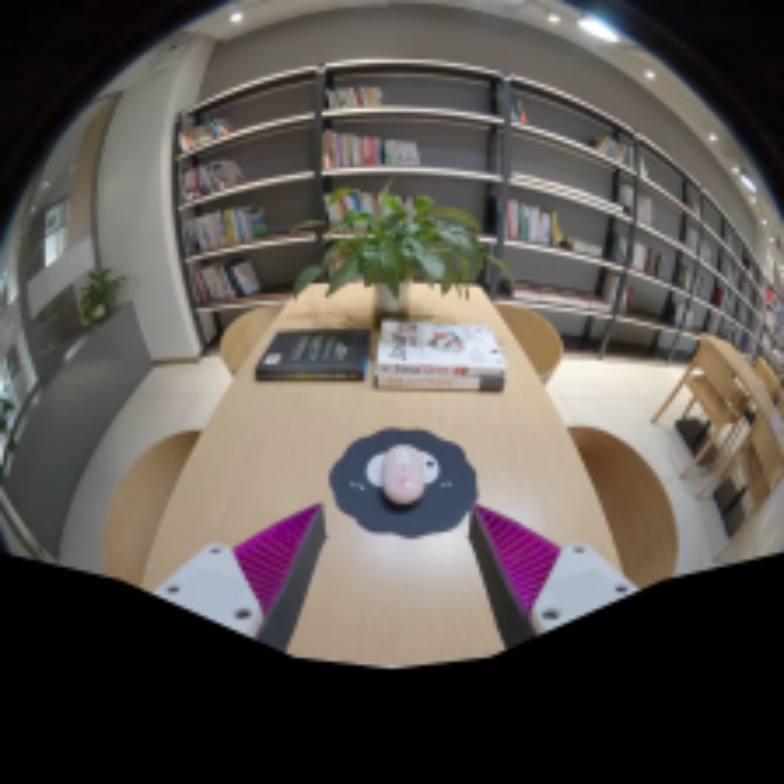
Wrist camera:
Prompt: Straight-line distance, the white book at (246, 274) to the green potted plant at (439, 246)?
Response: A string stretched from the white book at (246, 274) to the green potted plant at (439, 246) would measure 186.9 centimetres.

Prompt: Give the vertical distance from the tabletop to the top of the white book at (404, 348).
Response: Measured up from the tabletop, the highest point of the white book at (404, 348) is at 5.4 centimetres.

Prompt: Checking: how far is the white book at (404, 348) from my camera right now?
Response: The camera is separated from the white book at (404, 348) by 64.8 centimetres.

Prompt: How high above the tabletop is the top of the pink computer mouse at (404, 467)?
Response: The top of the pink computer mouse at (404, 467) is 4.1 centimetres above the tabletop.

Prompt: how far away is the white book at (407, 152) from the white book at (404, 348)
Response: The straight-line distance between the white book at (404, 348) and the white book at (407, 152) is 165.3 centimetres.

